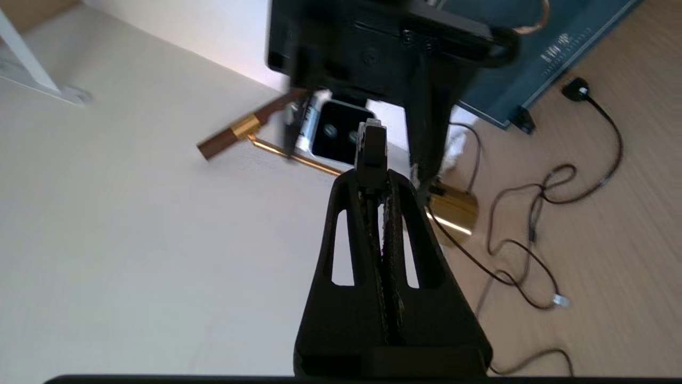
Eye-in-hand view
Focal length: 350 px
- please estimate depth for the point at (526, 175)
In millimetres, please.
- 574 millimetres
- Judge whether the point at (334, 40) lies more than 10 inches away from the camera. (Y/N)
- N
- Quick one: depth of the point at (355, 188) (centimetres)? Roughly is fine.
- 12 centimetres
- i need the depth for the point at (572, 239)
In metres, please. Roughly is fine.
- 0.45 metres
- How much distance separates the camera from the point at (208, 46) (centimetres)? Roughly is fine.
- 76 centimetres
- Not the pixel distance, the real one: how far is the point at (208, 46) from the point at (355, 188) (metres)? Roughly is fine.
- 0.78 metres
